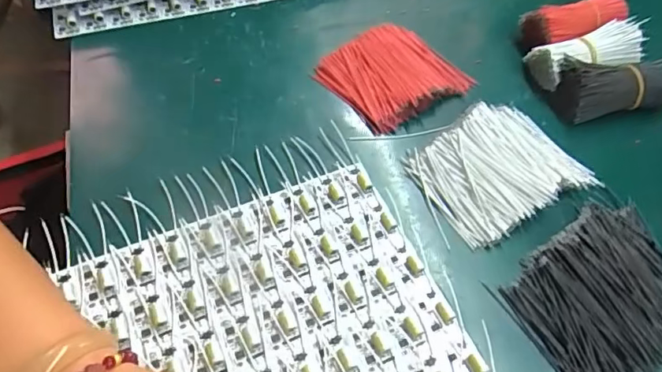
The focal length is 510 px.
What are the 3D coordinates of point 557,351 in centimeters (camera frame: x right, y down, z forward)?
(13.6, 9.9, 30.6)

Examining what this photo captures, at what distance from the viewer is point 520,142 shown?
37.4 cm

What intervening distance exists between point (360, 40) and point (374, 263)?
193 mm

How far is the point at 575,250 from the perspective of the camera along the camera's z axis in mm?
324

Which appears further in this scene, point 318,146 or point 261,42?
point 261,42

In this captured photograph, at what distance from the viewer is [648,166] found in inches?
15.29

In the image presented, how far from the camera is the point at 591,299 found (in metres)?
0.310

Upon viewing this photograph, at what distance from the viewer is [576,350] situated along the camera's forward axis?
304 millimetres

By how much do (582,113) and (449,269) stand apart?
6.81 inches

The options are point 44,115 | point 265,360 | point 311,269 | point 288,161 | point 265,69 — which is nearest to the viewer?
point 265,360

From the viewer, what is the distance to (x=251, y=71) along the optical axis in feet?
1.403

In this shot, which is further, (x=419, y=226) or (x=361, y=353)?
(x=419, y=226)

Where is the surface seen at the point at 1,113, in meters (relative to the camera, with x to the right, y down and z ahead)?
(-0.795, -0.174, 1.235)

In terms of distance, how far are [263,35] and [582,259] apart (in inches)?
12.25

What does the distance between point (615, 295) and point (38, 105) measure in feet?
4.128

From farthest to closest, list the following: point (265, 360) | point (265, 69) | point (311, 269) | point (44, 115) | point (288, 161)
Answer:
point (44, 115)
point (265, 69)
point (288, 161)
point (311, 269)
point (265, 360)

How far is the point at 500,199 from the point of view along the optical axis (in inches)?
13.75

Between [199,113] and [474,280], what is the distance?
0.782ft

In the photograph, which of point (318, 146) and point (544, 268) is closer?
point (544, 268)

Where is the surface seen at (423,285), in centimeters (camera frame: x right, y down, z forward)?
(5.9, 6.4, 32.7)

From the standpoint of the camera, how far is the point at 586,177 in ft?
1.225

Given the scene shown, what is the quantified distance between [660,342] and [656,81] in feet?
0.686

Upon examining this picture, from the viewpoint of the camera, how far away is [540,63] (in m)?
0.417
